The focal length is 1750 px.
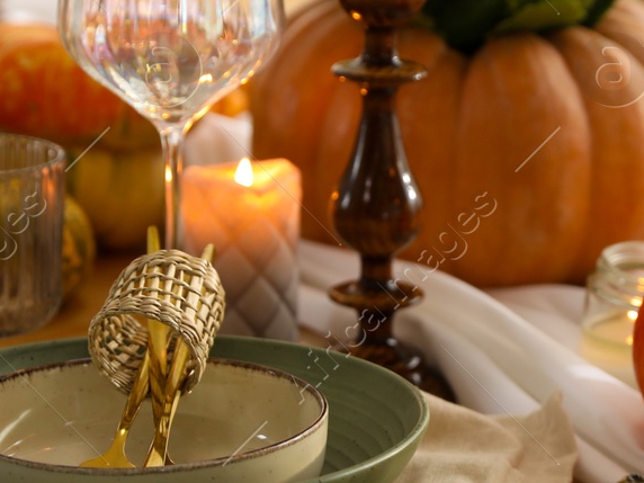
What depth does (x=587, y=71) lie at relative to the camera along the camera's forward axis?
4.01 ft

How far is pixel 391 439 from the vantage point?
2.77ft

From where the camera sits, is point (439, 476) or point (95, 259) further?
point (95, 259)

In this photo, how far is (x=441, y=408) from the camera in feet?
3.09

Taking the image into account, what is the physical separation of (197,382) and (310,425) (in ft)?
0.23

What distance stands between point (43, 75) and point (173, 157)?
13.9 inches

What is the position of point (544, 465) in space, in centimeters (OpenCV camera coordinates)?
(12, 12, 91)

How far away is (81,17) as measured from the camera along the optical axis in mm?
970

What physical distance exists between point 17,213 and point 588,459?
1.24 ft

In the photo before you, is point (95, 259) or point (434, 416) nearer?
point (434, 416)

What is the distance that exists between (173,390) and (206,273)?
0.06 meters

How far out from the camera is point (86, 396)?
0.87 m

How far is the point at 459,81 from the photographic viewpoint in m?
1.22

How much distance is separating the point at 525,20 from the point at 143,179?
0.31 meters

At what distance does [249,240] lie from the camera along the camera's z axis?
1114 millimetres

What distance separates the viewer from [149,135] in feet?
4.26

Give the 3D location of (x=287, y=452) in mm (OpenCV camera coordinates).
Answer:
(-15, 93, 775)

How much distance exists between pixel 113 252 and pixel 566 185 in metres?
0.36

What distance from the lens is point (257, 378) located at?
2.83 ft

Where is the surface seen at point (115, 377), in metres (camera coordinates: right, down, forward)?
(-0.10, 0.06, 0.82)
